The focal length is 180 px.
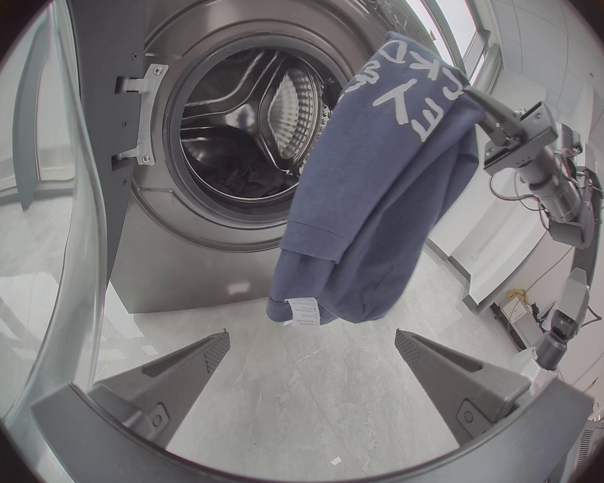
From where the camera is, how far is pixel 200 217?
0.28 metres

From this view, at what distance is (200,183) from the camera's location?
291mm

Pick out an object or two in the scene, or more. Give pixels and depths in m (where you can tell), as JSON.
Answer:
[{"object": "sweatshirt", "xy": [384, 189]}, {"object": "drum", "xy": [240, 175], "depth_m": 0.403}]

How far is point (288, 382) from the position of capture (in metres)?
0.39

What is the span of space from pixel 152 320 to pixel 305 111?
2.465 feet

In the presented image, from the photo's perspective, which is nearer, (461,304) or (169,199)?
(169,199)

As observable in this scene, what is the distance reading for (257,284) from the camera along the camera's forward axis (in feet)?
1.60

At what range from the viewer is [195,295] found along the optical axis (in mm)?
394

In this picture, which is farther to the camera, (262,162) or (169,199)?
(262,162)

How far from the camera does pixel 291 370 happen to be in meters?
0.41

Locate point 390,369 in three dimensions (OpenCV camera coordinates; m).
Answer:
(0.320, 0.468, 0.506)

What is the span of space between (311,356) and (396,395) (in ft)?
1.13

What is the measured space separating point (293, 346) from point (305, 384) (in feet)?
0.38

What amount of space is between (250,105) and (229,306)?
1.890ft

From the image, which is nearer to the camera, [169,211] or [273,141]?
[169,211]

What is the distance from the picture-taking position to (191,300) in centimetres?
40.1

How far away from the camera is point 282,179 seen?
415mm

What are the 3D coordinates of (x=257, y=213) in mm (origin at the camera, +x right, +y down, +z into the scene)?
(-90, -57, 348)
